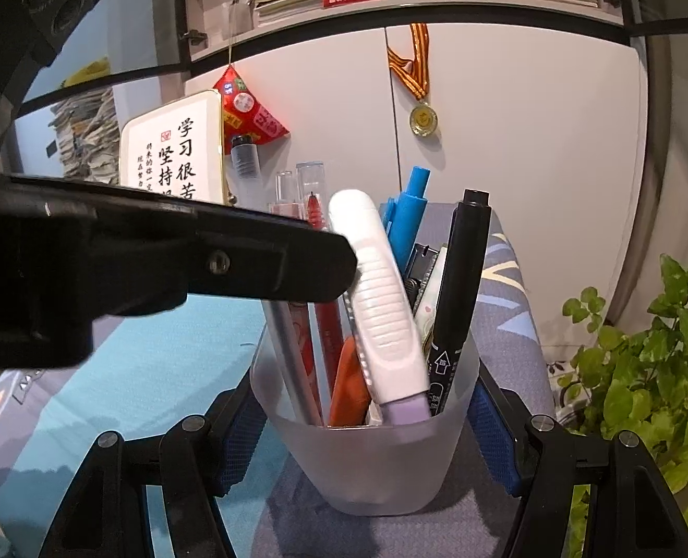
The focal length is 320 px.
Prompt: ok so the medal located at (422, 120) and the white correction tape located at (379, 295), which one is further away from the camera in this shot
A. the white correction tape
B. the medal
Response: B

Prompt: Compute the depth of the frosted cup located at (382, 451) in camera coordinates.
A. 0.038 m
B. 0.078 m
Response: B

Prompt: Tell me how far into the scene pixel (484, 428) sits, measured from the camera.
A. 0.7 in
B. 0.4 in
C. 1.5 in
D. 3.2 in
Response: D

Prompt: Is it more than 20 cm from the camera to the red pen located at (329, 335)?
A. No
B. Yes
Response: A

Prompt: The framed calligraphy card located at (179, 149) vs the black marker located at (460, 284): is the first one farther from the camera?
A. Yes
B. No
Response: A

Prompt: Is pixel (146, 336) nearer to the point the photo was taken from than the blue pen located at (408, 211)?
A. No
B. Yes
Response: A

